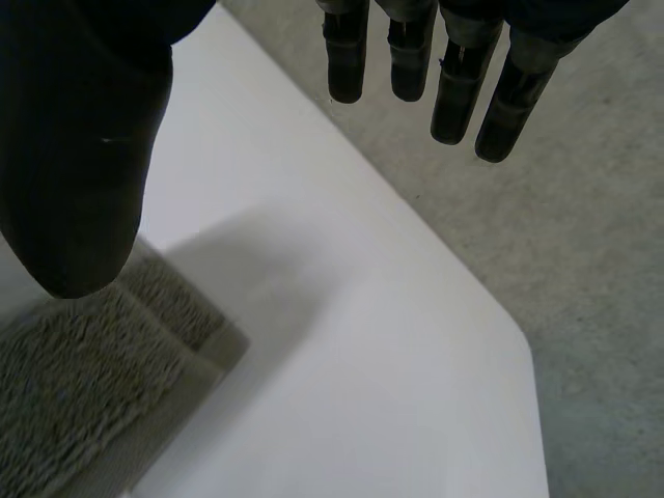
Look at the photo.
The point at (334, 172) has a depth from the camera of 47.4 cm.
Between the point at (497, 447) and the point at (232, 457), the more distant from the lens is the point at (497, 447).
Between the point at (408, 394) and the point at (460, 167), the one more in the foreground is the point at (408, 394).
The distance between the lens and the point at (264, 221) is 32.3 cm.
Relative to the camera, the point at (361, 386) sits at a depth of 27.7 cm.
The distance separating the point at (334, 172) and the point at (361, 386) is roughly 26.7 cm.
